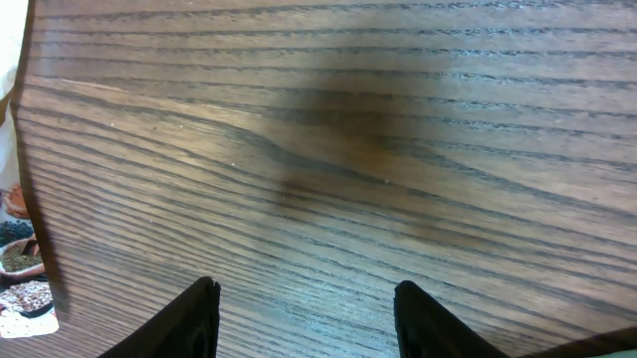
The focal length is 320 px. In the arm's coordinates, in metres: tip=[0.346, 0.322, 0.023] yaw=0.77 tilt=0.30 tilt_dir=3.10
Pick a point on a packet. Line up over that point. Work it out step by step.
Packet: pixel (27, 311)
Spot straight below the gripper: (331, 252)
Error right in the image ≈ -0.139 m
Error up in the image ≈ -0.039 m
Image right, in the arm's axes = (cos(yaw), sin(yaw)) = (cos(0.77), sin(0.77)) = (0.718, 0.696)
Image up, in the arm's axes = (-sin(yaw), cos(yaw)) = (-0.696, 0.718)
Move = error right × image right + error up × image up = -0.139 × (0.718, 0.696) + (-0.039) × (-0.696, 0.718) = (-0.073, -0.125) m
New position = tip + move = (0.346, 0.322) + (-0.073, -0.125) = (0.273, 0.197) m
Distance to move = √((-0.073)² + (-0.125)²) = 0.145 m
Lined up already (within 0.02 m)? 0.145 ≥ 0.02, so no
